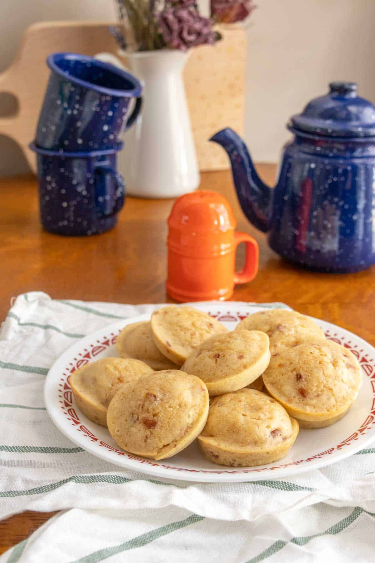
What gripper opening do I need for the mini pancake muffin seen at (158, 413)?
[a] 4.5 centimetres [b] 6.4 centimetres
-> [b] 6.4 centimetres
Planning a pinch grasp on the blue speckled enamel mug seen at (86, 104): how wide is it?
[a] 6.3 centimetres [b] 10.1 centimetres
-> [b] 10.1 centimetres
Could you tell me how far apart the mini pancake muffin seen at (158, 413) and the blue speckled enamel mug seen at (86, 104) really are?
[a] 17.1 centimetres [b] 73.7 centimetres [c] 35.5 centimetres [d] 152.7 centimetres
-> [c] 35.5 centimetres
